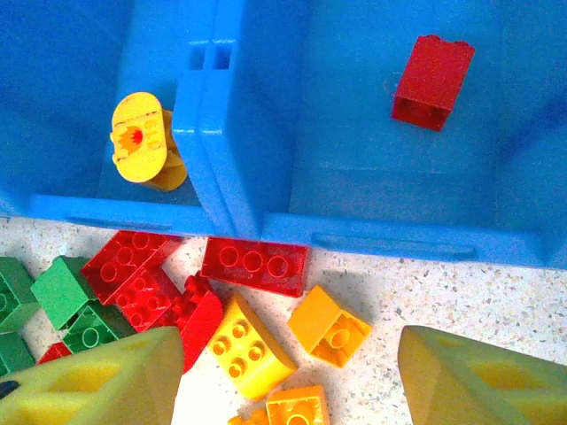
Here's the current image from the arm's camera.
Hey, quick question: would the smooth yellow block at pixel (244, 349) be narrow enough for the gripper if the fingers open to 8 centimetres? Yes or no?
yes

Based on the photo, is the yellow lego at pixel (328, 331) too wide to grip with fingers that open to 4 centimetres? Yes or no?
no

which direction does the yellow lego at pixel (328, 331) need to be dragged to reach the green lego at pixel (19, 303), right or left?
left

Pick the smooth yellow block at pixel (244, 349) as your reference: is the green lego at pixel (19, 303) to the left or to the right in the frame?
left

